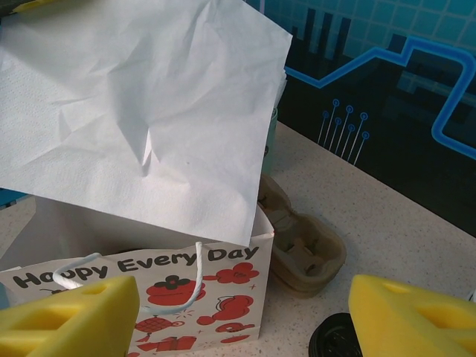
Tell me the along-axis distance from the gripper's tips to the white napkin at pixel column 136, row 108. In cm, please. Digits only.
12.9
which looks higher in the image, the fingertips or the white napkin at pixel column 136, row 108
the white napkin at pixel column 136, row 108
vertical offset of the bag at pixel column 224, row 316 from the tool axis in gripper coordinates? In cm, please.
down by 21.1
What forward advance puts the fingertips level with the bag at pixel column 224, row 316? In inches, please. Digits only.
6.3
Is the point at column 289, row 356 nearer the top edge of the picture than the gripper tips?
no
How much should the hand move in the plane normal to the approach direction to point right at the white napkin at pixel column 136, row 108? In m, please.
left by 0.071, up by 0.030
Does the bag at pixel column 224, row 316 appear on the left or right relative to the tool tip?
left
